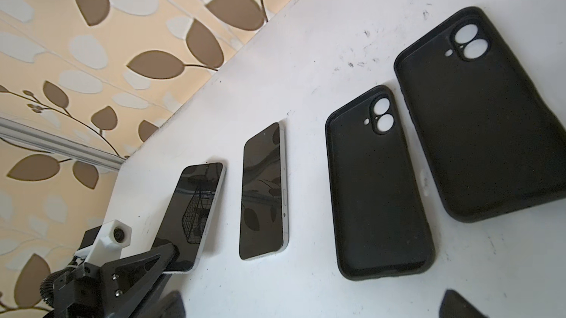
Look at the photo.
1. Would shifting the gripper to the left, as the camera sees it, shrink its sideways misalignment with the phone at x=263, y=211?
yes
2. Which way should I slide the crop box to centre the case at x=506, y=161, right or left?
right
3. If the case at x=506, y=161 is the target, which direction of camera turn would worsen the aim, left or right?
left
